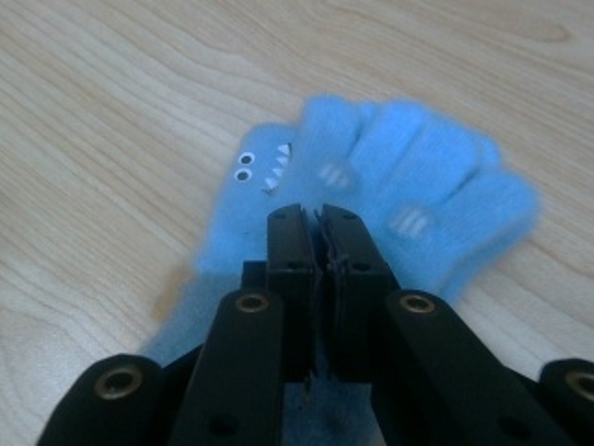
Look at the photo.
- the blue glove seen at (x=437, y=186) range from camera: 10.6 cm.
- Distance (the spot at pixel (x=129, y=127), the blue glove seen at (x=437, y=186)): 11.5 cm.
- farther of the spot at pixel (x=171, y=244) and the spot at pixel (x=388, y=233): The spot at pixel (x=171, y=244).
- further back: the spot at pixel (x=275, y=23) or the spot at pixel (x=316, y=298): The spot at pixel (x=275, y=23).
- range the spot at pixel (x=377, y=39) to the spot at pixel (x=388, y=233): 11.0 cm.
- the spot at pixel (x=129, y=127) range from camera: 15.3 cm.
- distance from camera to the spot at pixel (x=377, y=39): 17.4 cm.
